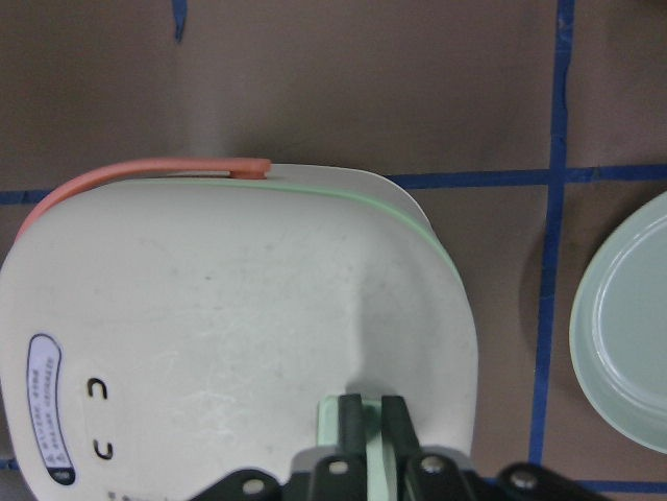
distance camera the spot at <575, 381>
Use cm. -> 34.6 cm
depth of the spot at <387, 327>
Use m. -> 0.159 m
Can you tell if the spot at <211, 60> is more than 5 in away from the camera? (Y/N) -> Y
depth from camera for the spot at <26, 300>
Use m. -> 0.168 m
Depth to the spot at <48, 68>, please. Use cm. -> 33.2 cm
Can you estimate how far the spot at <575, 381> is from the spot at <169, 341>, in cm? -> 29.8 cm
